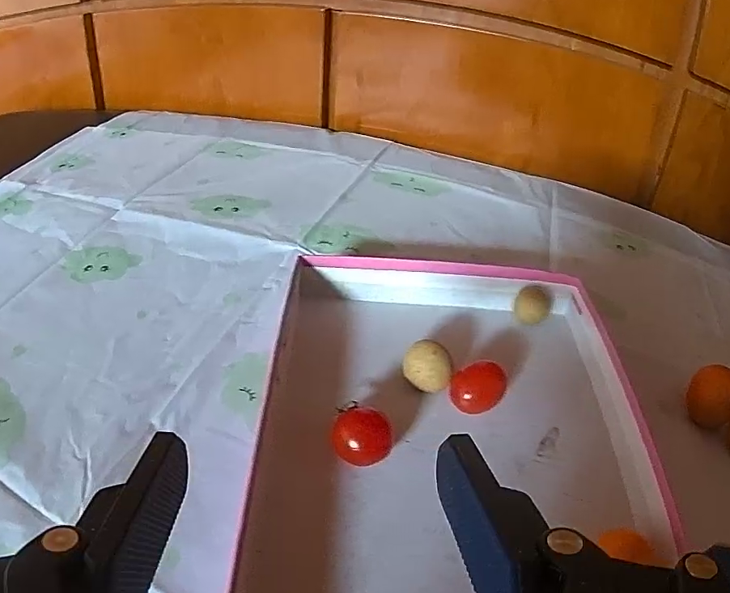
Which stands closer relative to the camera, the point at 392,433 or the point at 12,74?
the point at 392,433

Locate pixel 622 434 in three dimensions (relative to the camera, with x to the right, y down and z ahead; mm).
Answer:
(139, 71, 233)

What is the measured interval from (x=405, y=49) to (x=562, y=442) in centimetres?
42.6

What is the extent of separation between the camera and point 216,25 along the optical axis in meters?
0.53

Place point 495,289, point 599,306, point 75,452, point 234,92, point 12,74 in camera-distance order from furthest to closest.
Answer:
point 12,74 → point 234,92 → point 599,306 → point 495,289 → point 75,452

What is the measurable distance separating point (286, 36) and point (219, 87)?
0.400 feet

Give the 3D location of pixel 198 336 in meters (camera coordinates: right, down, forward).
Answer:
(-0.099, 0.024, 0.285)

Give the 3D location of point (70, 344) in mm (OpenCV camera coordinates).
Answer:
(-182, 29, 268)

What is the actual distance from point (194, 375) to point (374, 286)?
12.2 centimetres

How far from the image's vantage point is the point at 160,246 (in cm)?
35.4

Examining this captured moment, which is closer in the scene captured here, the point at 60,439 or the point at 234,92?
the point at 60,439

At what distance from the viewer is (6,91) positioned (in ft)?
2.23

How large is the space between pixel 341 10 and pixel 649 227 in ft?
1.31

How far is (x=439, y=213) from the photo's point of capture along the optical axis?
415mm

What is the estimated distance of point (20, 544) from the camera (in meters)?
0.17

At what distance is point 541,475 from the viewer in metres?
0.23

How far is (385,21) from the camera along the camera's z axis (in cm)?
47.7

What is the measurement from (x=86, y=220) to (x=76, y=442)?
237mm

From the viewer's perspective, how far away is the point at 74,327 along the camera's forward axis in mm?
280

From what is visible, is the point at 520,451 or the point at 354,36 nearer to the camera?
the point at 520,451

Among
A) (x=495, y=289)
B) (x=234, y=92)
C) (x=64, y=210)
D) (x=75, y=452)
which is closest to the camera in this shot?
(x=75, y=452)

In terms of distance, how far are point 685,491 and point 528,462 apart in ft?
0.34

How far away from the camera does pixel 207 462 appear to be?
0.22 metres
